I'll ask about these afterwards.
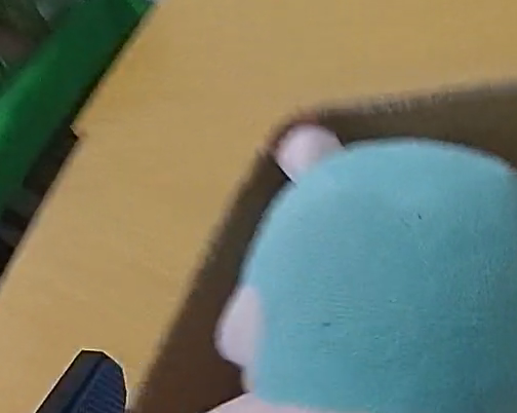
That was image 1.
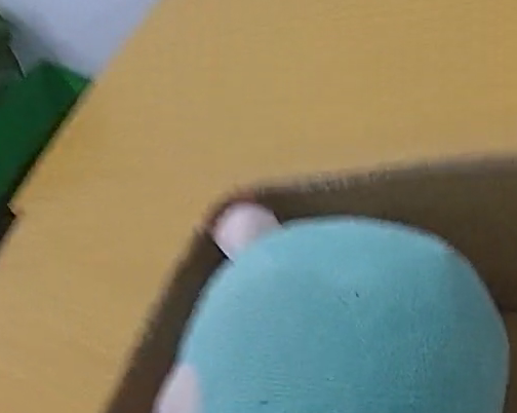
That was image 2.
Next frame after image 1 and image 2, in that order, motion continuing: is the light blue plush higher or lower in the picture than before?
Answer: Lower
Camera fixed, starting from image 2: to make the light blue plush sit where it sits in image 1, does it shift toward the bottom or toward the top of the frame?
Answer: Toward the top
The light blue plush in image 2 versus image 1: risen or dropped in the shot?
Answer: Dropped
